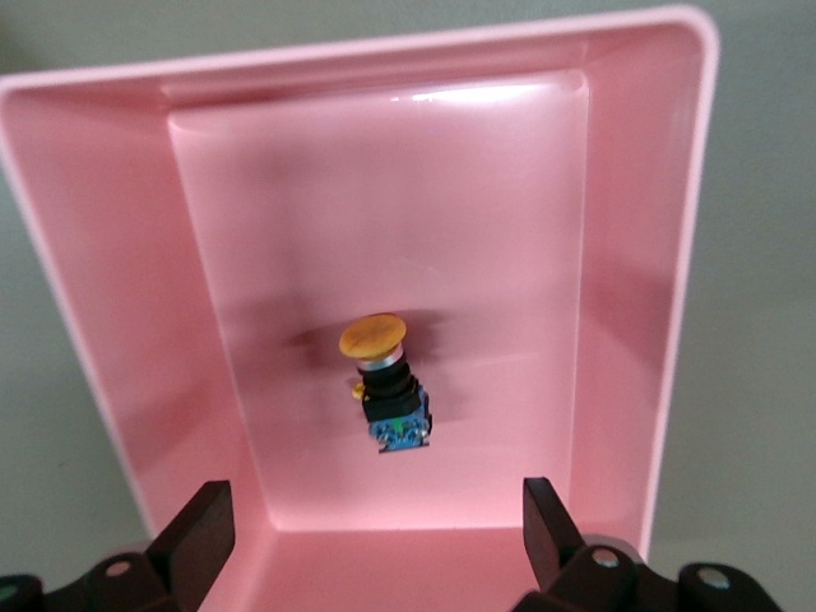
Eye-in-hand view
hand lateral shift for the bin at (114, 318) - Left by 0.13 m
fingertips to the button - 0.12 m
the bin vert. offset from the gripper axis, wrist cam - Up by 0.05 m
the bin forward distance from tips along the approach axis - 0.07 m
